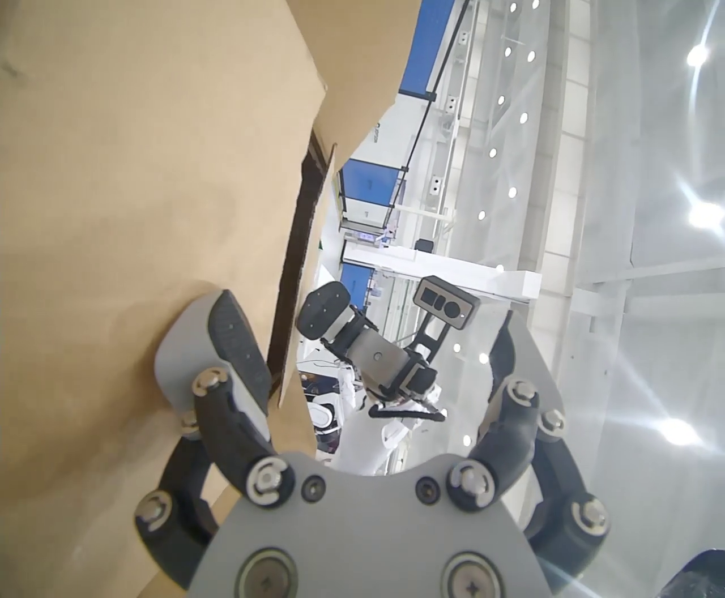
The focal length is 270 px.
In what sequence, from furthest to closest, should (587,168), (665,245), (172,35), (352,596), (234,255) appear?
(587,168) > (665,245) > (234,255) > (172,35) > (352,596)

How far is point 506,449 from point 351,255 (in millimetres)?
5820

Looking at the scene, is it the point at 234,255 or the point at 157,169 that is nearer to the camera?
the point at 157,169

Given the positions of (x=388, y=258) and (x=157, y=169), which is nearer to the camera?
(x=157, y=169)

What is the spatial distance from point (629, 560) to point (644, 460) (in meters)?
1.37

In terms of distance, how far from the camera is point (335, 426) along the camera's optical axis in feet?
6.23

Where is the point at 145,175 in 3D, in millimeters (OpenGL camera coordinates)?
(-59, 33, -68)

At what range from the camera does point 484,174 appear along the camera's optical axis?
6139 mm

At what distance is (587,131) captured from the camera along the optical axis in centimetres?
451.7

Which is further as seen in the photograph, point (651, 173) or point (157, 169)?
point (651, 173)

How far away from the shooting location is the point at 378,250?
5758 millimetres

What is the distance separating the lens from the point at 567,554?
55 millimetres

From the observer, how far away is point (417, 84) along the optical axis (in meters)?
2.31

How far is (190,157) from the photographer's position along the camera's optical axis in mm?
82

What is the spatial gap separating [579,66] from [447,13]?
4.80 metres

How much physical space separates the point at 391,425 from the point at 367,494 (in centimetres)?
35.2

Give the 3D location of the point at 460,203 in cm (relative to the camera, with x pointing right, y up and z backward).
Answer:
(210.3, 221.4, -626.9)

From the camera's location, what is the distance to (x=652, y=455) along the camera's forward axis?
3.11 metres

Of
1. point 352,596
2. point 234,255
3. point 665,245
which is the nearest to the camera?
point 352,596

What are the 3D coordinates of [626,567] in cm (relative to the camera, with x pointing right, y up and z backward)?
(342.0, -359.3, -303.7)

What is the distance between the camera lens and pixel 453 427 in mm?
6113

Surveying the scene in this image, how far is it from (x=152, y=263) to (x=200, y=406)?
44 millimetres

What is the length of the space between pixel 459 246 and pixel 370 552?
6.73 metres
